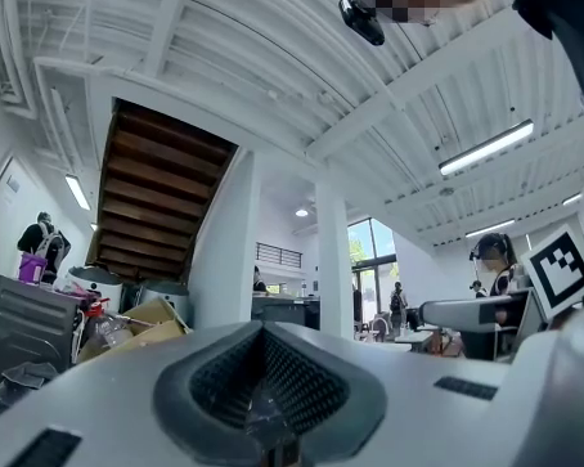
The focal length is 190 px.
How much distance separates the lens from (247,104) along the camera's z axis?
1.52 metres

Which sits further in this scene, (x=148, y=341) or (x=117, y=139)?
(x=117, y=139)

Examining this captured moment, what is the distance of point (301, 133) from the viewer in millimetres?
1883

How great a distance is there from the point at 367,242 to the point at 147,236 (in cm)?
721.9

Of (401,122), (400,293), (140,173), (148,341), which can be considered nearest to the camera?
(148,341)

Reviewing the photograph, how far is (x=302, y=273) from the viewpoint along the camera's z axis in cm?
762.7

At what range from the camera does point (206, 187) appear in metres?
2.02

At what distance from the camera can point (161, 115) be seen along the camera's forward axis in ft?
4.53

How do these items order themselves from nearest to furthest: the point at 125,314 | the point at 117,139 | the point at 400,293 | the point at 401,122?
1. the point at 125,314
2. the point at 117,139
3. the point at 401,122
4. the point at 400,293

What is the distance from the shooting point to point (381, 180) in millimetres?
2631

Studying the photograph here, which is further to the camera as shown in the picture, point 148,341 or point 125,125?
point 125,125

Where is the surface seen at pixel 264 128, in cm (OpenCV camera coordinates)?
(-22.8, -95.2, 160.2)

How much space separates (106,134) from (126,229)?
1141 mm

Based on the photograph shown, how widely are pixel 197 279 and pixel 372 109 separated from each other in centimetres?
260.9

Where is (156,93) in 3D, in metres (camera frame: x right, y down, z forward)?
(-0.975, -1.067, 1.036)

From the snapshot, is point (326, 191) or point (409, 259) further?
point (409, 259)

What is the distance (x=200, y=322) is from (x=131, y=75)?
91.21 inches

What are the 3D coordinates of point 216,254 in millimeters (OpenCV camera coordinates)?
(-759, 213, 1861)

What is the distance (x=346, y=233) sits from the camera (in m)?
1.99

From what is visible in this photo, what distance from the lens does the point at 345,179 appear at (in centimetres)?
237.1

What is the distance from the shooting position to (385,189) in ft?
9.28

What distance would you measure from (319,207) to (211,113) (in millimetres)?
1418

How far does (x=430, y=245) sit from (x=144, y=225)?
6561 millimetres
